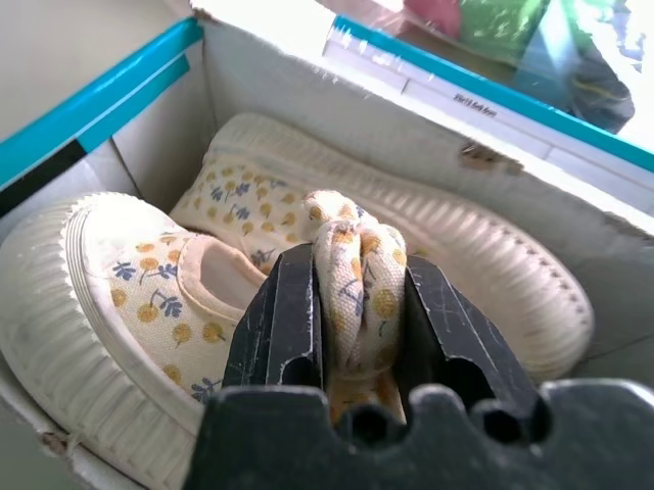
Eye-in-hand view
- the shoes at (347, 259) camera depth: 77 mm
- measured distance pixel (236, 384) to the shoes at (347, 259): 30 mm
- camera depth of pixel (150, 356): 100 mm
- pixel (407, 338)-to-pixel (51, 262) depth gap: 29 mm
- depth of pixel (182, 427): 93 mm
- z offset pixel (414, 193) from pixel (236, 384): 89 mm
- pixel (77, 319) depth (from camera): 97 mm
